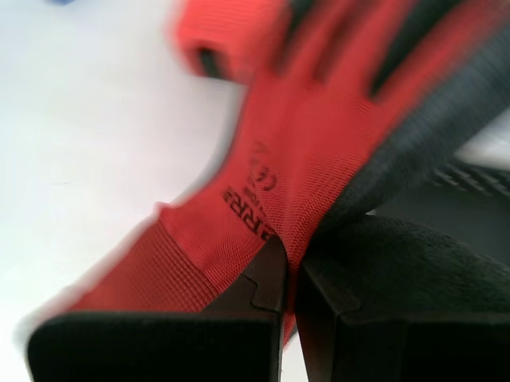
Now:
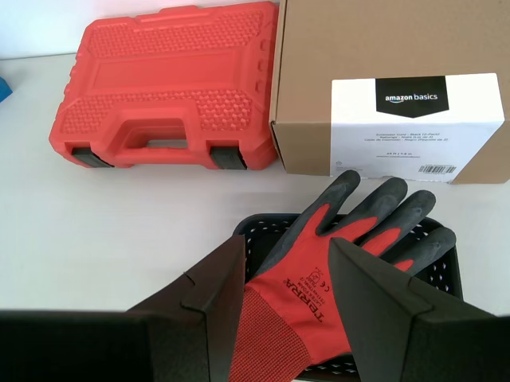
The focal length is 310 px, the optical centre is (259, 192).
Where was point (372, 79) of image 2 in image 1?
out of view
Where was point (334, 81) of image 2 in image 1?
out of view
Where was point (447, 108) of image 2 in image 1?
out of view
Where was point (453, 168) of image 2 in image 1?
out of view
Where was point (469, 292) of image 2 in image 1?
out of view
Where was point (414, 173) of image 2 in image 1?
out of view
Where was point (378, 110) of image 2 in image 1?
out of view
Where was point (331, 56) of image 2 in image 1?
out of view
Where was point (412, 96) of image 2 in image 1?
out of view
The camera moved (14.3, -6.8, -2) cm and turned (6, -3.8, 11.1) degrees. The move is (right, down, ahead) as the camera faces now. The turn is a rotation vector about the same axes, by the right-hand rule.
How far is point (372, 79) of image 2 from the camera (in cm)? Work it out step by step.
Same point in image 1: out of view, so can't triangulate
Depth ~ 24.8 cm
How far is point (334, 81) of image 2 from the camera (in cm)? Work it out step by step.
Same point in image 1: out of view, so can't triangulate
Depth ~ 25.4 cm
